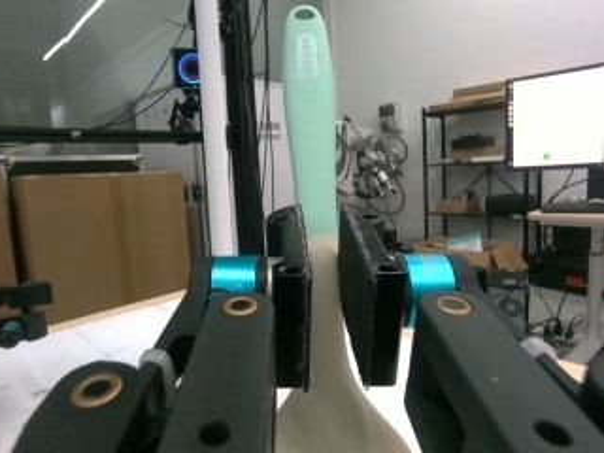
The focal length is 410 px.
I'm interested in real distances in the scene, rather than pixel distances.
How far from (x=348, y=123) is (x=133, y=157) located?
73.84 inches

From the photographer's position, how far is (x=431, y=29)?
11.135 ft

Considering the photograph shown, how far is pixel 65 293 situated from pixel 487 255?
7.550 feet

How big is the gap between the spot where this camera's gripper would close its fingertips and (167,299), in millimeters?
641

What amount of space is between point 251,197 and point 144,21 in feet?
7.398

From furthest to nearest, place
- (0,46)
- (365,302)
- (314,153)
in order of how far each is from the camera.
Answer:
(0,46) → (314,153) → (365,302)

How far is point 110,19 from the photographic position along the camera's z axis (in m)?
2.828

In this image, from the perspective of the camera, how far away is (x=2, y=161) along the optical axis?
5.960ft

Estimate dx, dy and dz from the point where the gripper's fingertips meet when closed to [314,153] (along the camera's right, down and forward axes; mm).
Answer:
(1, -28, 11)

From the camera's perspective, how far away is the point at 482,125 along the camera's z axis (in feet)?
10.841

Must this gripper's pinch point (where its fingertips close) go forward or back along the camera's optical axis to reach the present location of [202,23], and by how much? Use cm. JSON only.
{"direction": "forward", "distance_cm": 22.9}

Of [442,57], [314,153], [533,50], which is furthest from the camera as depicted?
[442,57]

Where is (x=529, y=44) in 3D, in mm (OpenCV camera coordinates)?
(1598, -1285, 2961)

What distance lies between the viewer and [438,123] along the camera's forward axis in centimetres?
356.0

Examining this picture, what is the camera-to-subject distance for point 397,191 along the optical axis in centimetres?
374.0

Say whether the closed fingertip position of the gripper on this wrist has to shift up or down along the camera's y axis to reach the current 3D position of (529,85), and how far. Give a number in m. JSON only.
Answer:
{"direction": "up", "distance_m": 0.550}

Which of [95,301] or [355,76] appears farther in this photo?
[355,76]

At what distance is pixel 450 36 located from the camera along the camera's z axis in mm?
3309

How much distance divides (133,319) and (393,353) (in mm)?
591

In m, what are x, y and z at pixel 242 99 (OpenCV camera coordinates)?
(-0.224, -0.476, 1.520)

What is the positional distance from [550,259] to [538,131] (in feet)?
3.961

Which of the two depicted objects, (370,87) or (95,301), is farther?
(370,87)

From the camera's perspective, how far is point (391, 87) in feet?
12.111

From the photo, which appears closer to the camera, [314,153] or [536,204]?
[314,153]

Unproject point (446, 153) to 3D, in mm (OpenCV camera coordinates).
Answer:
(1210, -613, 3521)

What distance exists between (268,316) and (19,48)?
3.197m

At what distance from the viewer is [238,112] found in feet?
4.989
